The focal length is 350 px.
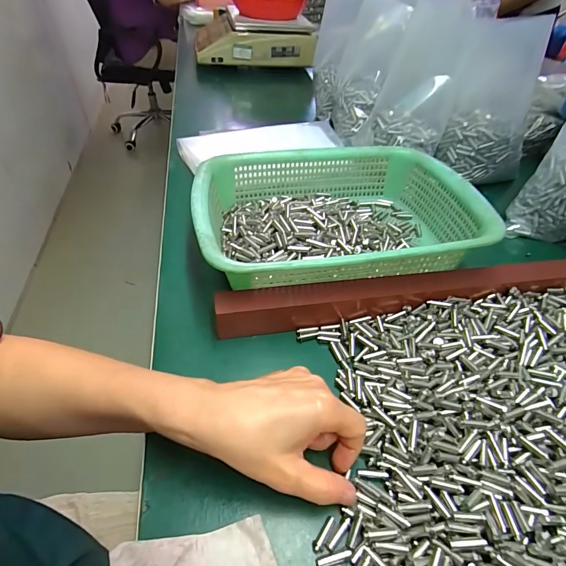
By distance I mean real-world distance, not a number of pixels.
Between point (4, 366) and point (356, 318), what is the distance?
11.34 inches

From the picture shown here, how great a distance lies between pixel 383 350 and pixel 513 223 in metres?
0.313

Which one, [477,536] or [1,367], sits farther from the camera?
[1,367]

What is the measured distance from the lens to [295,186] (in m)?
0.486

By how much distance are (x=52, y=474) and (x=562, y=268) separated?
65.4 centimetres

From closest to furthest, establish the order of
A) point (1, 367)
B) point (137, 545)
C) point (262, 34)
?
point (137, 545) < point (1, 367) < point (262, 34)

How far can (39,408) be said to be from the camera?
24.4 cm

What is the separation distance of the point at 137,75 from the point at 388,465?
2540mm

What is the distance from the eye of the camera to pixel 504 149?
519 mm

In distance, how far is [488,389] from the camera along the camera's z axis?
282 millimetres

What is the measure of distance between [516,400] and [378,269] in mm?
154

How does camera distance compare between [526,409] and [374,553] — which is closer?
[374,553]

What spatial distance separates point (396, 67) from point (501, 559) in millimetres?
558

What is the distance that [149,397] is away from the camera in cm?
22.6

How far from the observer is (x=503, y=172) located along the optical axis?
0.557 m

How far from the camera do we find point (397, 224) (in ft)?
1.522

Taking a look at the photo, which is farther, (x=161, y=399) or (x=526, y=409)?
(x=526, y=409)

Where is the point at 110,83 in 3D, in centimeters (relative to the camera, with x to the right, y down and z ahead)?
(-107.4, -123.8, 219.5)

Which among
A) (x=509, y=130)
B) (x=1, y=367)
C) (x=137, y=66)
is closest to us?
(x=1, y=367)

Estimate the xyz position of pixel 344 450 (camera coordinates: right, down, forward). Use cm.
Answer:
(4.3, 11.7, 24.6)

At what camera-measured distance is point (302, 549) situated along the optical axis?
21.9 centimetres

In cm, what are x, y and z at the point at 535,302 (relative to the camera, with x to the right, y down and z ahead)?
(26.2, 2.0, 36.7)

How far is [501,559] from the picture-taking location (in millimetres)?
206
